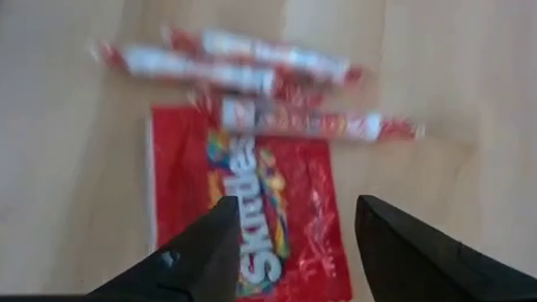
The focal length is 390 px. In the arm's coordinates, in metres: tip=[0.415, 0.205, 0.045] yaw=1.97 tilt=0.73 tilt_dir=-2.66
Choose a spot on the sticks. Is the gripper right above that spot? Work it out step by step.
Sticks: pixel (256, 71)
Where the gripper would land: (307, 237)
Gap right in the picture ≈ -0.019 m
Gap up in the picture ≈ 0.066 m
Picture right, in the arm's axes = (cos(yaw), sin(yaw)) = (cos(1.97), sin(1.97)) = (-0.389, 0.921)
Picture up, in the arm's axes = (-sin(yaw), cos(yaw)) = (-0.921, -0.389)
Move = gap right × picture right + gap up × picture up = -0.019 × (-0.389, 0.921) + 0.066 × (-0.921, -0.389) = (-0.053, -0.043) m
Target = tip + move = (0.415, 0.205) + (-0.053, -0.043) = (0.362, 0.162) m
Distance to move = √((-0.053)² + (-0.043)²) = 0.068 m
Lined up (within 0.02 m)? 0.068 ≥ 0.02, so no
